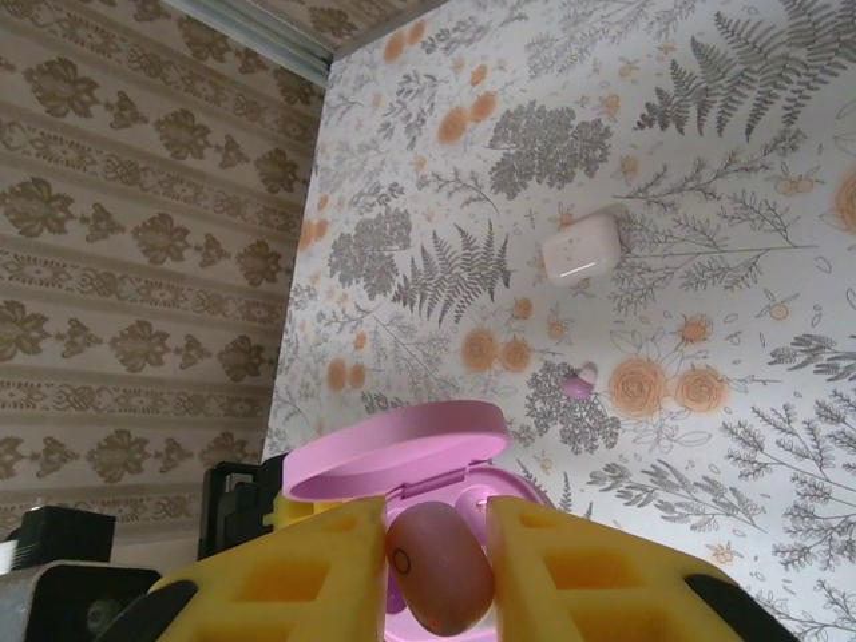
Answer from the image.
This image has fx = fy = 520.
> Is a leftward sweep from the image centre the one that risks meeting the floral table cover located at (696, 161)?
no
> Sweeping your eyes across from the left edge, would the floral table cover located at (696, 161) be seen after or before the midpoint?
after
